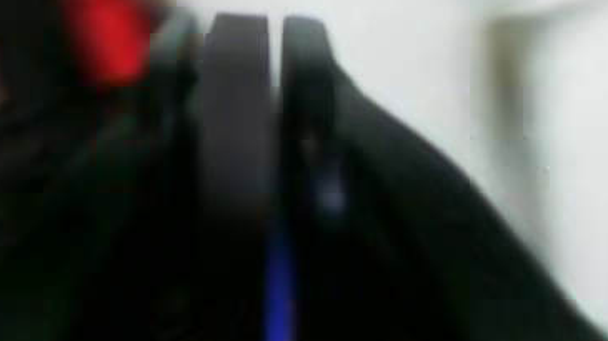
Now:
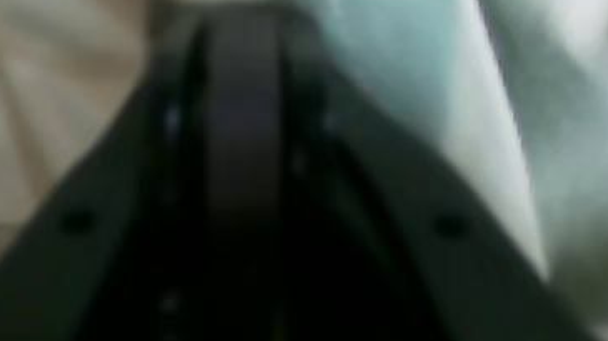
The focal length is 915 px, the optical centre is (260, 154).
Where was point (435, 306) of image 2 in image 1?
on the gripper
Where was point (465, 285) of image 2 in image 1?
on the gripper
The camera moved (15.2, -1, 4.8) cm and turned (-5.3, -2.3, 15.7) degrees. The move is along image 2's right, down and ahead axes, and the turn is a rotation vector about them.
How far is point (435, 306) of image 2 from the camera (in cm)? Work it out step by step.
In image 1: it moves with the camera, so can't triangulate
Depth by eye ≈ 7.3 cm
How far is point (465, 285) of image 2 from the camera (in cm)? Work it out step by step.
In image 1: it moves with the camera, so can't triangulate
Depth by eye ≈ 7.5 cm
